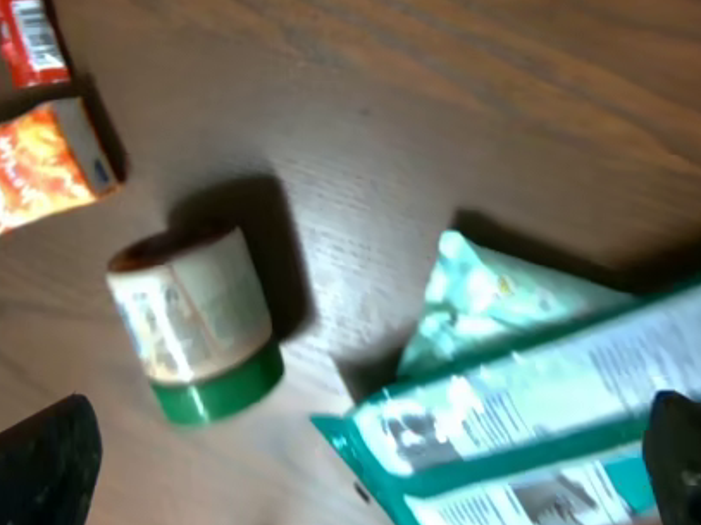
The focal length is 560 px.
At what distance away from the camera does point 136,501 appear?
0.394 m

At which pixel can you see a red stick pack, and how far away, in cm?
(16,7), 27.1 cm

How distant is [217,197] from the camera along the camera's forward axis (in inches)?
11.69

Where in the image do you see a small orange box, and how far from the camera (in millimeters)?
(31,167), 277 millimeters

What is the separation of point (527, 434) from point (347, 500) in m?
0.136

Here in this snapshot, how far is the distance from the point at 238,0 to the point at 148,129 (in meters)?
0.082

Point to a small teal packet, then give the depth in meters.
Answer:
(498,307), 0.260 meters

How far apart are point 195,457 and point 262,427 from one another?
5.7 centimetres

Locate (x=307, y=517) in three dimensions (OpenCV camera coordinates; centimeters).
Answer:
(-2.7, 16.4, 36.5)

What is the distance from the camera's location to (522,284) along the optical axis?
0.254 metres

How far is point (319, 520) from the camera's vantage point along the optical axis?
14.35 inches

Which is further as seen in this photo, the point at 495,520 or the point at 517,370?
the point at 495,520

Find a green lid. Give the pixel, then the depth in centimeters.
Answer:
[221, 391], 26.4 centimeters

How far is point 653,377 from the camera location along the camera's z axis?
0.246m

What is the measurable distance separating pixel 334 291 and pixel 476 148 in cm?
10.5

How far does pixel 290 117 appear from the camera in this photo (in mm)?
273

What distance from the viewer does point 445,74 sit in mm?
251

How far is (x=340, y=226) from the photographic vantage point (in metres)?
0.288

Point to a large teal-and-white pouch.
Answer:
[646, 400]

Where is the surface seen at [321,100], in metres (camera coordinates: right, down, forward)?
(-0.014, -0.078, 0.267)

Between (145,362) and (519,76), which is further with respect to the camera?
(145,362)

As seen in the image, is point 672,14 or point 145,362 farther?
point 145,362
